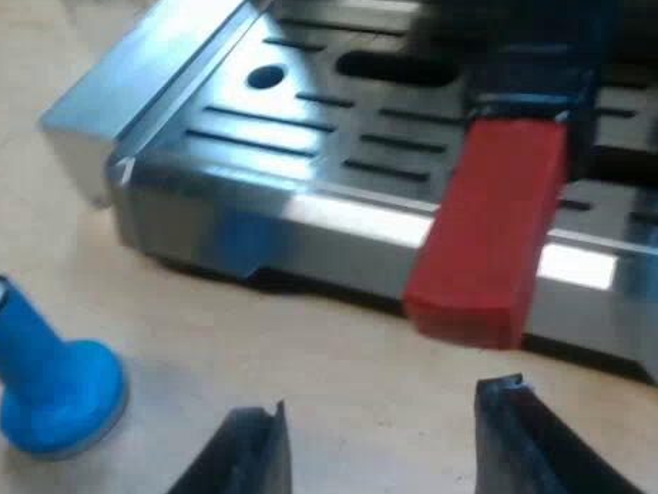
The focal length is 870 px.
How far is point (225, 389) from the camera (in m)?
0.345
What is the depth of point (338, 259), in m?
0.325
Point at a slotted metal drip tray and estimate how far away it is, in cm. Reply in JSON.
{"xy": [322, 147], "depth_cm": 34.0}
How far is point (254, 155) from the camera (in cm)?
34.6
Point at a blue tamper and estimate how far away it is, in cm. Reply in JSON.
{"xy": [37, 375], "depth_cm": 32.2}
